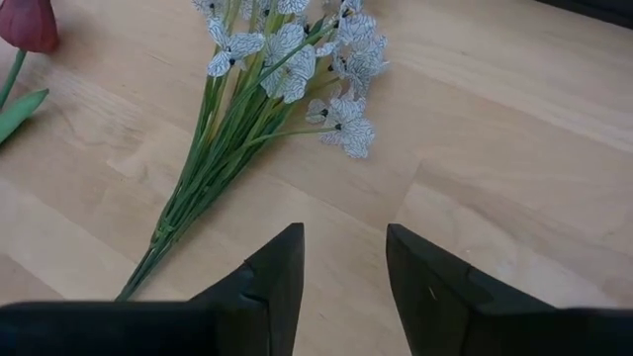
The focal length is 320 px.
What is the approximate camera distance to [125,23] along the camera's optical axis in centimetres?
23.1

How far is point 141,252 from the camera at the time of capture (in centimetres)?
20.8

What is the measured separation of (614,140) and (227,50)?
20.2 centimetres

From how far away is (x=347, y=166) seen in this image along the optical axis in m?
0.188

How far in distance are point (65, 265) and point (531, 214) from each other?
0.967 ft

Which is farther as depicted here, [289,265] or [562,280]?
[562,280]

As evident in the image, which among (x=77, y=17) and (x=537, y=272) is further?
(x=77, y=17)

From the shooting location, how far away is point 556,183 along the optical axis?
164 millimetres

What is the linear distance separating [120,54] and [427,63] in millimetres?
213

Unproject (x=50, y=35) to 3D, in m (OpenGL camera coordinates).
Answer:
(-0.193, 0.106, -0.229)

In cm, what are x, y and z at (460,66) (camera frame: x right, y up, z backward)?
(8.2, 6.5, -18.1)

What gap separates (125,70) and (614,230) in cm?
31.2

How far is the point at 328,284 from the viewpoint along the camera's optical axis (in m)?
0.182

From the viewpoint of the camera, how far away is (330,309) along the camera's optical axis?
180 millimetres

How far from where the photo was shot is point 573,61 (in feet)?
0.556

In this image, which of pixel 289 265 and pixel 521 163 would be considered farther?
pixel 521 163

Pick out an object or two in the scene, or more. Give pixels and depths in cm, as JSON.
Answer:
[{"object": "pale blue-white sprig", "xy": [288, 49], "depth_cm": 16.4}]

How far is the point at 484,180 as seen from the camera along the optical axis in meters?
0.172
